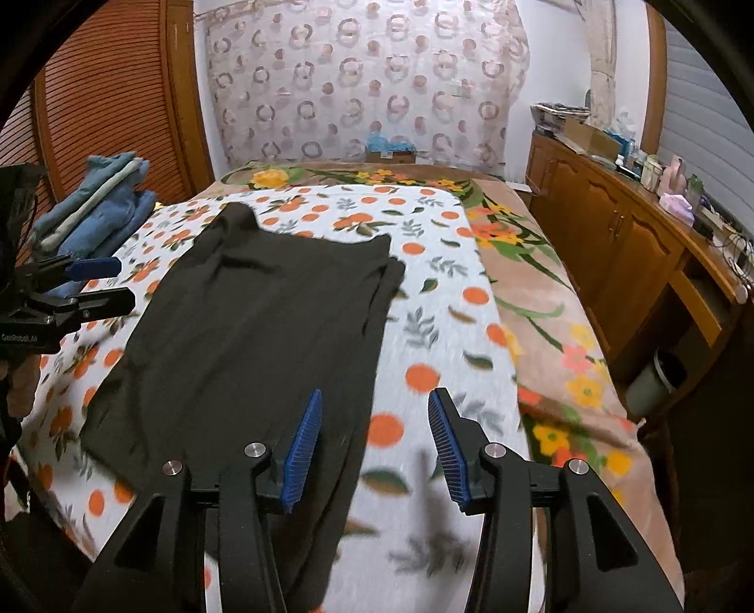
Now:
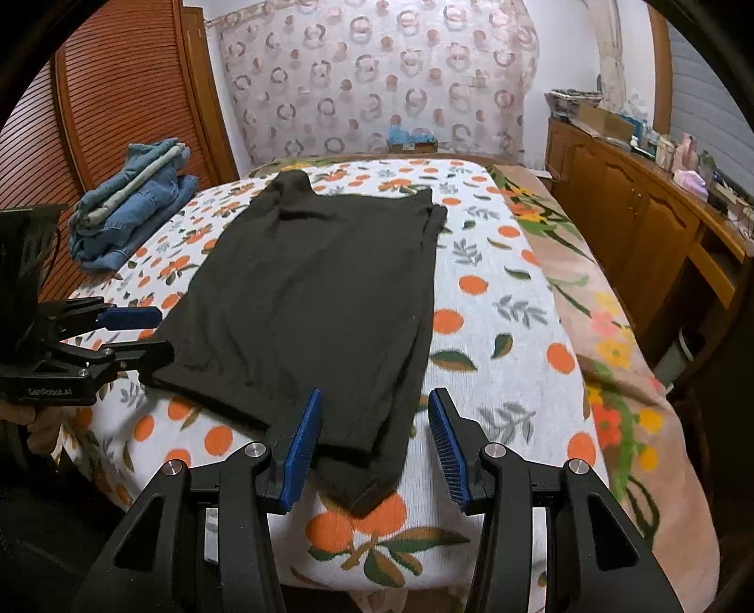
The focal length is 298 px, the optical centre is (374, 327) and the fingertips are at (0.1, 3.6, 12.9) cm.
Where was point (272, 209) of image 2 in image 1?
[214, 252]
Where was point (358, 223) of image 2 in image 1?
[303, 283]
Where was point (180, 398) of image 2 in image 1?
[120, 481]
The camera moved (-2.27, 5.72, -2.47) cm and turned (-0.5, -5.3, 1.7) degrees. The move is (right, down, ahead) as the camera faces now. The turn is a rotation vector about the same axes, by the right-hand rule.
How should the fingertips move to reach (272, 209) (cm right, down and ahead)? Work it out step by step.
In image 1: (214, 252)
Lens distortion: too large to triangulate
Estimated depth ≈ 28.6 cm
Right of the camera ≈ -10.8 cm
Down from the camera ≈ -12.6 cm
Offset = (right, down, depth) − fingertips = (-10.8, -12.6, 28.6) − (0.1, 3.6, 12.9) = (-10.9, -16.2, 15.7) cm
Would the fingertips close on that exact spot? no
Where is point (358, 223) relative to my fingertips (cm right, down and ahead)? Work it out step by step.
In image 1: (303, 283)
Lens distortion: small
Corrected for the turn = (303, 283) rotated by (0.5, 5.3, -1.7) degrees = (330, 283)
Disparity in y = 283 − 223 = 60 px
Pixels from centre = 283 − 327 = -44 px
Depth = (focal length × move down − pixels from centre × move ahead) / disparity = (298 × 5.72 − (-44) × (-2.47)) / 60 = (1704.56 − 108.68) / 60 = 1595.88 / 60 = 26.6 cm
Right of the camera ≈ -1.4 cm
Down from the camera ≈ -9.6 cm
Offset = (right, down, depth) − fingertips = (-1.4, -9.6, 26.6) − (0.1, 3.6, 12.9) = (-1.5, -13.2, 13.7) cm
Would the fingertips close on that exact spot? no
